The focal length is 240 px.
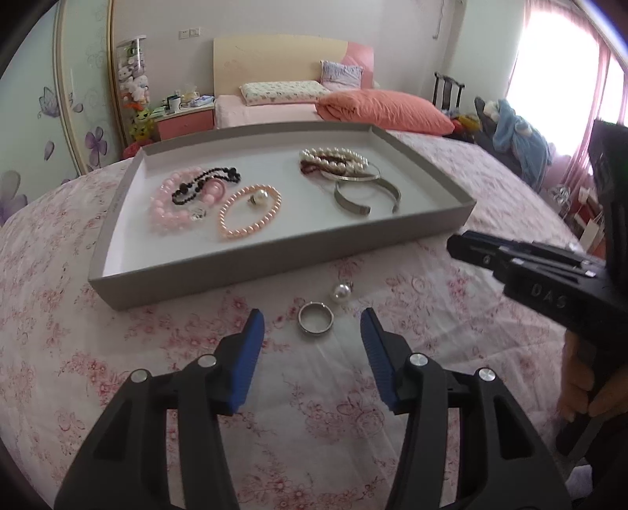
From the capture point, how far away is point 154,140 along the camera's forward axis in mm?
1426

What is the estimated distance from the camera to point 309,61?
5.212 feet

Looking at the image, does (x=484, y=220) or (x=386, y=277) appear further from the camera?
(x=484, y=220)

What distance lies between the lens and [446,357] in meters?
0.127

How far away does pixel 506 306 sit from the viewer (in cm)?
15.8

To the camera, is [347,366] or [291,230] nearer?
[347,366]

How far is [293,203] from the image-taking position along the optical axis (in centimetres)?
21.0

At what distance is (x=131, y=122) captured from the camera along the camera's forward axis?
1.280m

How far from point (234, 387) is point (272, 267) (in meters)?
0.089

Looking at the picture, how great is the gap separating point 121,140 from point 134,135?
0.209 meters

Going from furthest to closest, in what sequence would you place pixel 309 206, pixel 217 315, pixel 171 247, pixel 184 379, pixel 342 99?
1. pixel 342 99
2. pixel 309 206
3. pixel 171 247
4. pixel 217 315
5. pixel 184 379

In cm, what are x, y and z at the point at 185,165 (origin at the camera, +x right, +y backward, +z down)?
(-15.0, -24.2, -10.7)

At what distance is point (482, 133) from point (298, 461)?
7.514 feet

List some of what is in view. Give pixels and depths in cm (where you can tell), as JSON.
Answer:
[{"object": "pearl bracelet", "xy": [334, 157]}, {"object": "salmon duvet", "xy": [385, 110], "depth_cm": 99.4}, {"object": "silver ring", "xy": [315, 318]}, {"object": "pink nightstand", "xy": [185, 121], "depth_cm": 138.0}, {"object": "grey tray", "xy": [275, 263], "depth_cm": 14.6}, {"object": "pearl earring", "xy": [340, 291], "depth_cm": 14.7}]

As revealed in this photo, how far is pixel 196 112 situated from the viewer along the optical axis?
136.5 cm

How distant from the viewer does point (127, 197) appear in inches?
6.82

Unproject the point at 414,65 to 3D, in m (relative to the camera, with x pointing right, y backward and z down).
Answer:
(1.159, -1.925, -2.172)

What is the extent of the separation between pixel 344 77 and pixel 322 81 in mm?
196
